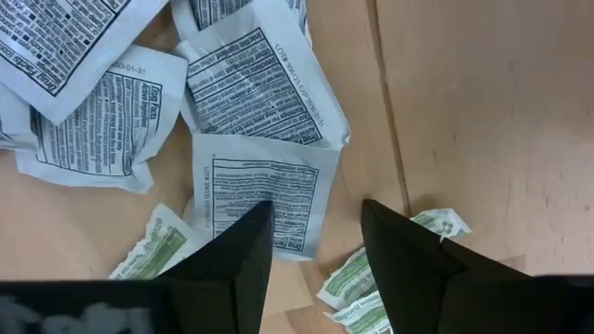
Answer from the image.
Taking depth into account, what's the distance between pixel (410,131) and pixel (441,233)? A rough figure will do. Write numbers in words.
Four centimetres.

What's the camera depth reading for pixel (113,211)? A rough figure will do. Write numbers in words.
Ten centimetres.

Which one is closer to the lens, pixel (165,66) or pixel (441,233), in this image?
Pixel (165,66).

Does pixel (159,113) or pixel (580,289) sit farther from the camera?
Pixel (159,113).

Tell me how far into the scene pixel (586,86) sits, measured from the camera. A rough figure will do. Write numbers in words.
Nine centimetres.

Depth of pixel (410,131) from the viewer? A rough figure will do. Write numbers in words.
Nine centimetres.

